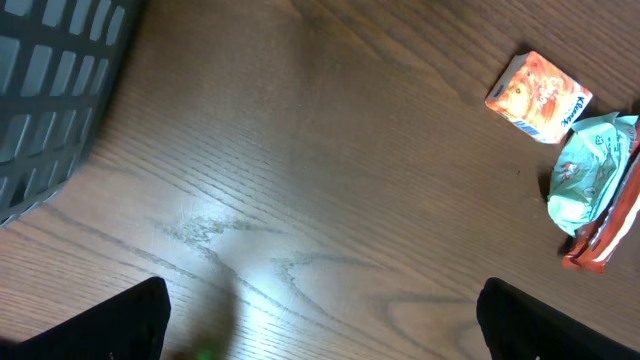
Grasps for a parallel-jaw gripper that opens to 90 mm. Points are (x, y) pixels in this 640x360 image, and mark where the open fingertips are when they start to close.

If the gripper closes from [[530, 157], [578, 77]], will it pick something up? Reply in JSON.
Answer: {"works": true}

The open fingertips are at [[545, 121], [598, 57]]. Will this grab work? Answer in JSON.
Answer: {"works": false, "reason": "finger_hits_object"}

